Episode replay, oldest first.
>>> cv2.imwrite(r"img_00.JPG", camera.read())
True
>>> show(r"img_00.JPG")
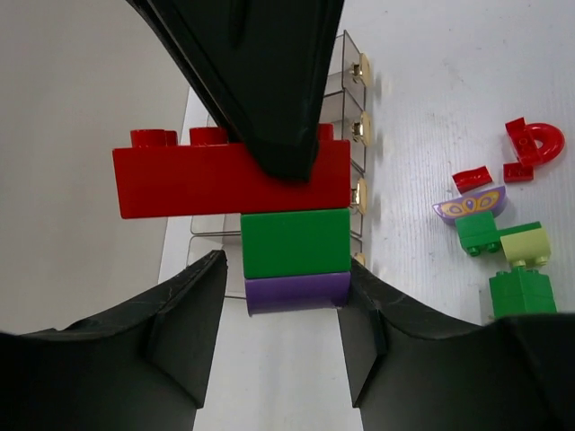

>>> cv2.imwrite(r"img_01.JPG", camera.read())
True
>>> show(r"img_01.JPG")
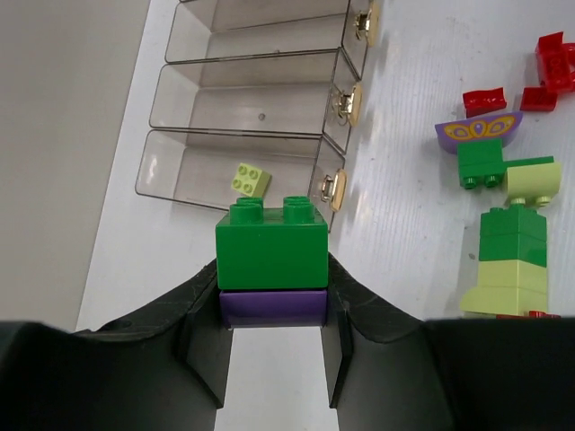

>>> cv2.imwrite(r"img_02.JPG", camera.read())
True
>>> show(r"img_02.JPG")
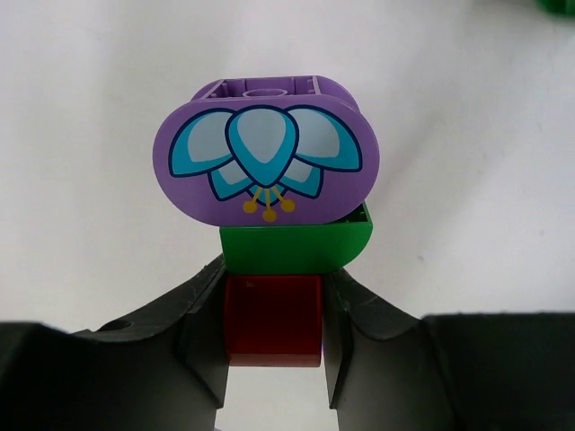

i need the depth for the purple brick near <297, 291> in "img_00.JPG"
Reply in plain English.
The estimated depth of the purple brick near <297, 291> in "img_00.JPG" from the camera is 108 mm.

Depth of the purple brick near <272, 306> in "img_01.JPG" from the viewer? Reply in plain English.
The distance from the camera to the purple brick near <272, 306> in "img_01.JPG" is 103 mm.

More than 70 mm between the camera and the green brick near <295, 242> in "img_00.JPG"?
Yes.

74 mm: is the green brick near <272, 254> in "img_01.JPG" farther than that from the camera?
Yes.

